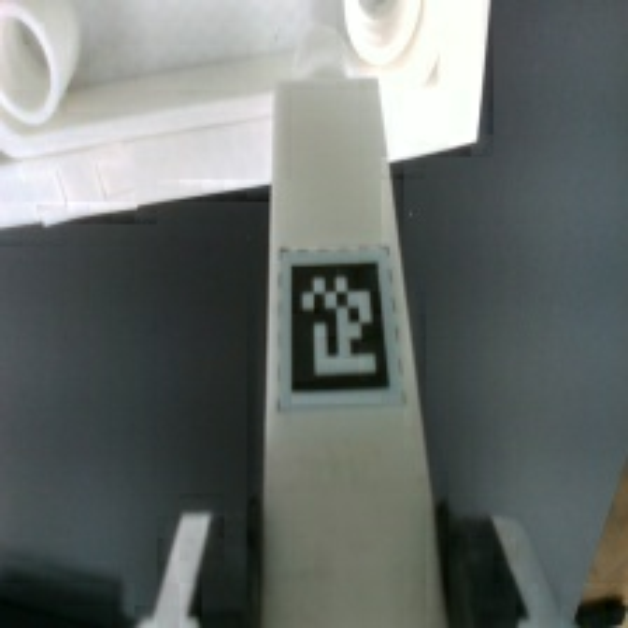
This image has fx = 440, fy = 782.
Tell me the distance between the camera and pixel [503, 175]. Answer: Looks like 262 mm.
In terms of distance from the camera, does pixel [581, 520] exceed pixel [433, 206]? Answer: Yes
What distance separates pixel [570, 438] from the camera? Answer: Depth: 352 mm.
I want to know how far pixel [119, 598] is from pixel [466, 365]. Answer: 339 mm or so.
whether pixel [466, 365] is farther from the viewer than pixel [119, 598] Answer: No
